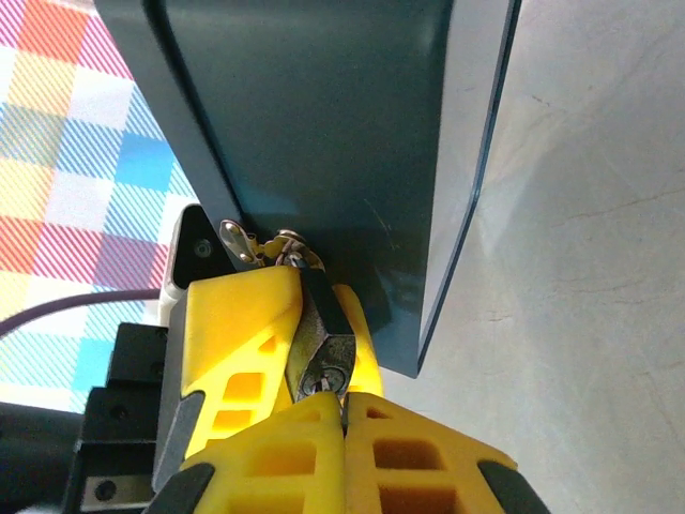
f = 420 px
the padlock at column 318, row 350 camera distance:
0.096 m
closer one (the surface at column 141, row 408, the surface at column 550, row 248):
The surface at column 141, row 408
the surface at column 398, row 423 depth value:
0.075 m
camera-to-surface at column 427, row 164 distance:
0.077 m
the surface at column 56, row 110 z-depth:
0.672 m
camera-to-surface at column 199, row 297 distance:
0.114 m
